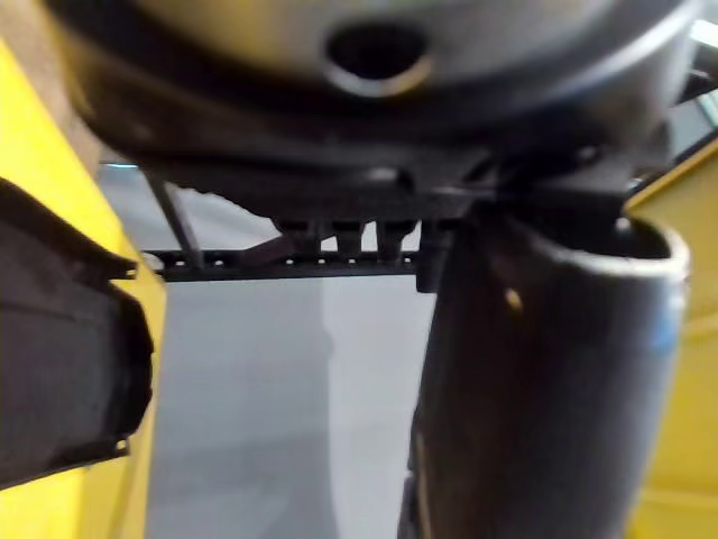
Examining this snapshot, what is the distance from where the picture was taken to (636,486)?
5.2 centimetres

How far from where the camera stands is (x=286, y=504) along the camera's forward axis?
55.5cm

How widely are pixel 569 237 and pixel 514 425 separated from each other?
30 mm

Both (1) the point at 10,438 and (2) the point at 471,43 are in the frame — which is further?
(1) the point at 10,438

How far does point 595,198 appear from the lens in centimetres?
5.3

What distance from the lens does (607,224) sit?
0.170 ft

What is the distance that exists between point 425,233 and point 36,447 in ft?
0.927

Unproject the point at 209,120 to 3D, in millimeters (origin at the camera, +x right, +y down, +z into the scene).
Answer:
(-24, -24, 49)

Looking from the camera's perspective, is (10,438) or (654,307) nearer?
(654,307)

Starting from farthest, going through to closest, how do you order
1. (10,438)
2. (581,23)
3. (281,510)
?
(281,510), (10,438), (581,23)

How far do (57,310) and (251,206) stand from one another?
0.272 metres

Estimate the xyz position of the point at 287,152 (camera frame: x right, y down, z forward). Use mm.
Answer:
(-13, -21, 52)

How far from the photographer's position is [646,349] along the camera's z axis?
4.5 centimetres

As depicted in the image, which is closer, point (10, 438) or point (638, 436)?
point (638, 436)

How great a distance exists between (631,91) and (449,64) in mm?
25

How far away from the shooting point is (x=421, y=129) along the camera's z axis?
0.049 metres

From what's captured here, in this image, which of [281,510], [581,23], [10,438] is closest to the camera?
[581,23]

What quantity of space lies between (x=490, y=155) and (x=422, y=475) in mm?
66

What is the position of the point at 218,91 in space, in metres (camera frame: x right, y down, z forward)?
(-0.021, -0.027, 0.046)

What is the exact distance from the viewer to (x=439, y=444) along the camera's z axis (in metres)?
0.067

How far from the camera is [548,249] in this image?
0.047m

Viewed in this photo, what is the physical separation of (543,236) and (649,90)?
24mm

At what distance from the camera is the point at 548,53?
0.043 m
